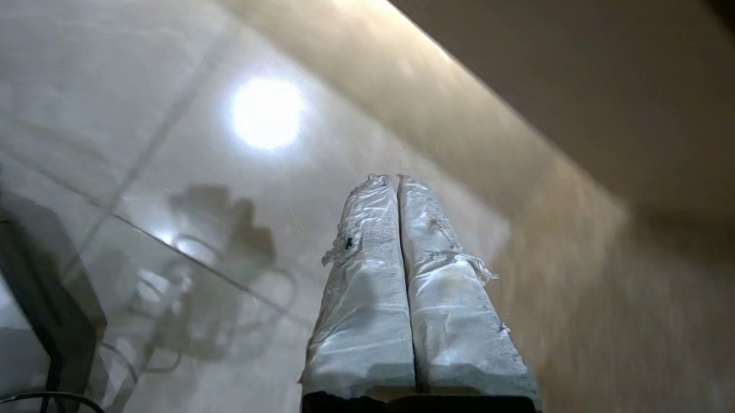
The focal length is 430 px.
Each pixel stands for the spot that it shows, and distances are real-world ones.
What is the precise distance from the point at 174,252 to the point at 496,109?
0.563 metres

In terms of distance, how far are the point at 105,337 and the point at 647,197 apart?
748 millimetres

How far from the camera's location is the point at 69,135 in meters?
0.550

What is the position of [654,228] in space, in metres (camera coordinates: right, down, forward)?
(0.332, 0.026, 0.499)

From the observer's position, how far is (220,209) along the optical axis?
621 mm

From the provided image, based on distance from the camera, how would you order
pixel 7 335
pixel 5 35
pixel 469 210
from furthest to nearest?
pixel 469 210 > pixel 5 35 > pixel 7 335

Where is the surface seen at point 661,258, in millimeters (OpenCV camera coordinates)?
(323, 58, 472)

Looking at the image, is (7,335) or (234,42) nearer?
(7,335)

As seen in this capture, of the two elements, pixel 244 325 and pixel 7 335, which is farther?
pixel 244 325

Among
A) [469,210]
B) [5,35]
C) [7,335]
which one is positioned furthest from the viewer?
[469,210]

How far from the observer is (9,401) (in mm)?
377

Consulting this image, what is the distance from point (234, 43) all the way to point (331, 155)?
0.208m

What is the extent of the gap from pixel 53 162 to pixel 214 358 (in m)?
0.358

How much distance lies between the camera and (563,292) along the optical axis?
55.9 centimetres

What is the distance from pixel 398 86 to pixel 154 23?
1.159 feet

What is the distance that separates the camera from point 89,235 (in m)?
0.575

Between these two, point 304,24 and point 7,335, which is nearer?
point 7,335

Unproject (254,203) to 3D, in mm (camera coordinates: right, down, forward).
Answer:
(-170, -4, 635)

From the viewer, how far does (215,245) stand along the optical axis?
2.054 ft

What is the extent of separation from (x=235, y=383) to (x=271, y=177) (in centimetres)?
33.3

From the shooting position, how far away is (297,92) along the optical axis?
628mm

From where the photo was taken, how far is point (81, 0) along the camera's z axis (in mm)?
530

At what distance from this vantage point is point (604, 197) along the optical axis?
22.95 inches
